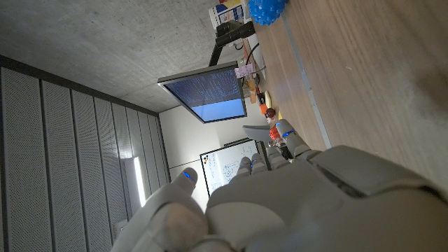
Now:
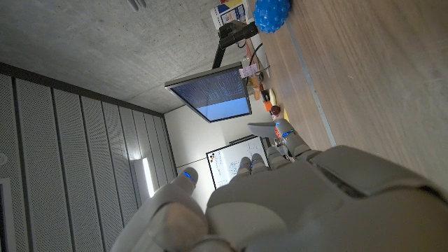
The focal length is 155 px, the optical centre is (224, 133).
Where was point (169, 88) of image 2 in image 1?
[162, 84]
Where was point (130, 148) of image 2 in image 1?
[121, 146]
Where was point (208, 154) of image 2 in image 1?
[202, 155]
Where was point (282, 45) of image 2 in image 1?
[278, 41]
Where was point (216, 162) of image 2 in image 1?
[210, 164]
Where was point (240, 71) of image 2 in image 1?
[236, 70]
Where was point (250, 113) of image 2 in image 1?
[245, 115]
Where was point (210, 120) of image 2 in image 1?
[205, 121]
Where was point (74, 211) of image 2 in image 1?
[57, 209]
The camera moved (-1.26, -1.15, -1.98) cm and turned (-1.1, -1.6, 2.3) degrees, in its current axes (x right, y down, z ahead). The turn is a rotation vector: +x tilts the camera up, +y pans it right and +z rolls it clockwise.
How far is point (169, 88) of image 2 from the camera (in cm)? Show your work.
Match in image 1: (162, 84)
Lens distortion: small
Corrected for the turn = (162, 84) rotated by (1.1, 1.6, -2.3) degrees = (165, 84)
Parallax in x = 165 − 169 = -4 px, too small to triangulate
Estimated depth ≈ 74.3 cm
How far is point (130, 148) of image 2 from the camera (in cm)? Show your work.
Match in image 1: (121, 146)
Lens distortion: small
Corrected for the turn = (121, 146) rotated by (1.1, 1.6, -2.3) degrees = (128, 147)
Parallax in x = 128 − 130 = -2 px, too small to triangulate
Estimated depth ≈ 184.4 cm
